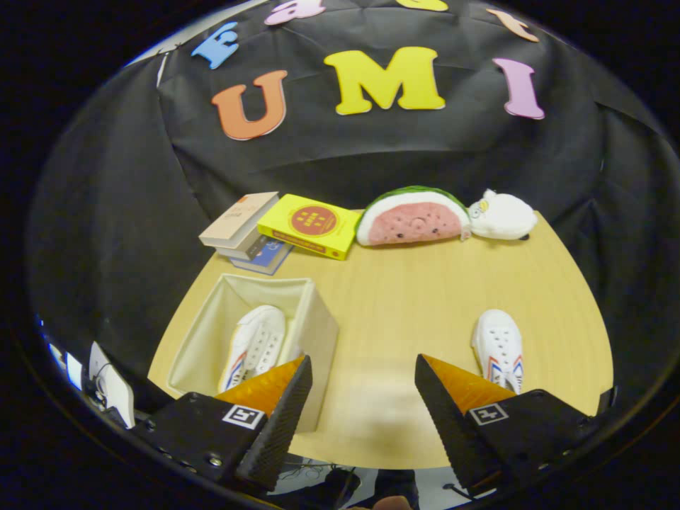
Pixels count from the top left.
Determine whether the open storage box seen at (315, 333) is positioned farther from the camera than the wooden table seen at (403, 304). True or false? False.
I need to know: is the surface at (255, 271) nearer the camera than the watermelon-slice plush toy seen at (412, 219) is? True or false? False.
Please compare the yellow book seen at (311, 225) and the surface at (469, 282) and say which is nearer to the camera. surface at (469, 282)
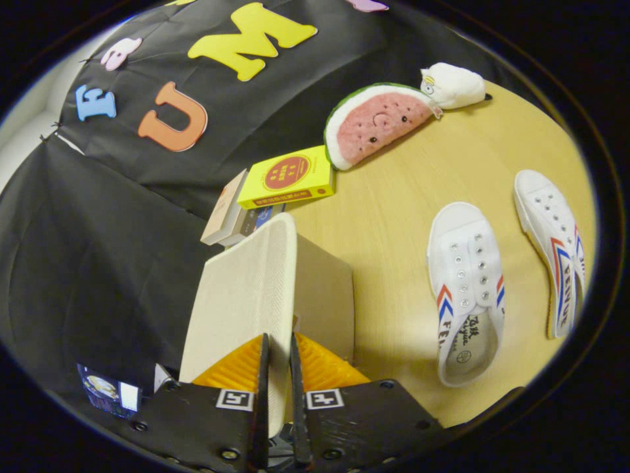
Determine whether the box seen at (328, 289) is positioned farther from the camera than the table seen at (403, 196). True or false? False.
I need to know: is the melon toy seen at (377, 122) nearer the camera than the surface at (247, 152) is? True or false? True.
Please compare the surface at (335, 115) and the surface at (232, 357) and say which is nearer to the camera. surface at (232, 357)
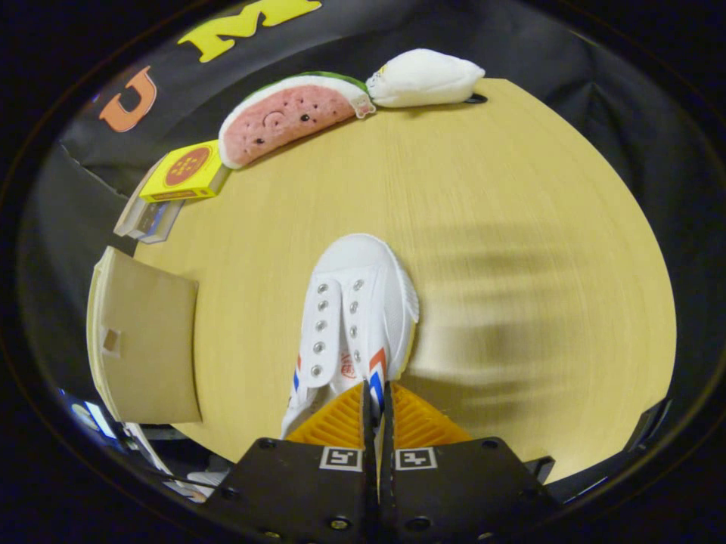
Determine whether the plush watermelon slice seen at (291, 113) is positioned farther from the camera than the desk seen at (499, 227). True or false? True.
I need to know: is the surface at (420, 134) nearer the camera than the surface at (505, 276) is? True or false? False.
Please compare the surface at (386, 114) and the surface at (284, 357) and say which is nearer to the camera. surface at (284, 357)
